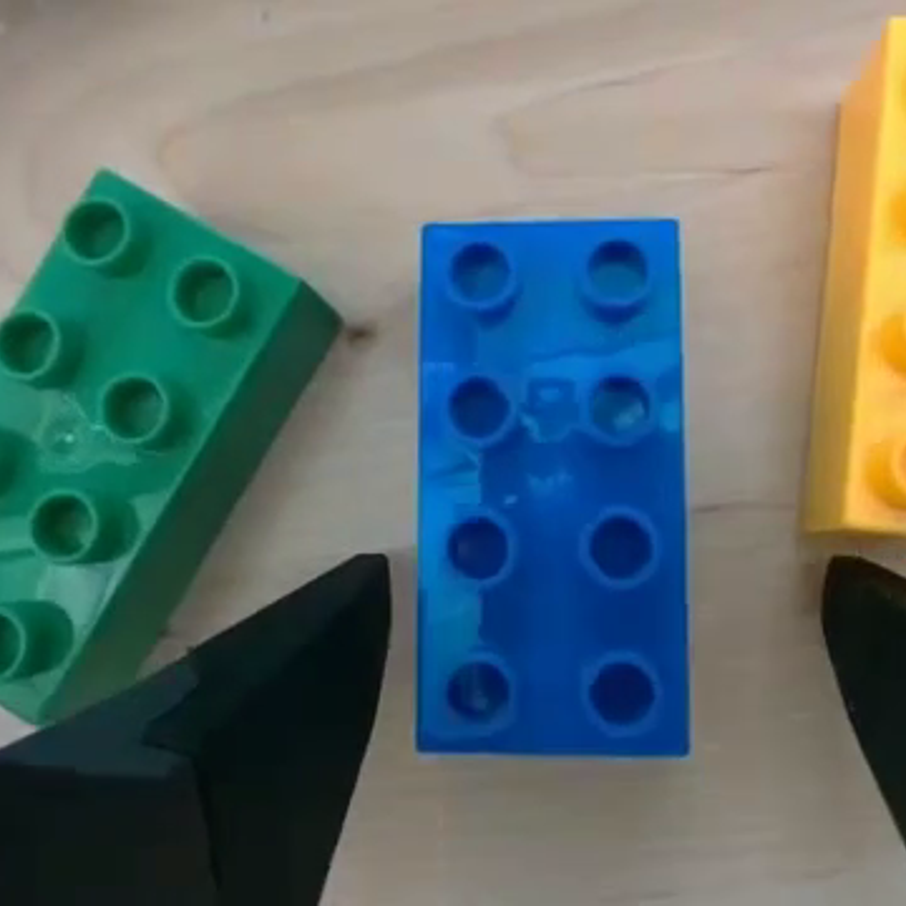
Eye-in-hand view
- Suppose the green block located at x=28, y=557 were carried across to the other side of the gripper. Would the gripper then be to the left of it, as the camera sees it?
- Yes.
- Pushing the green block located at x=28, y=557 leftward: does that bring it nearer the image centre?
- No.
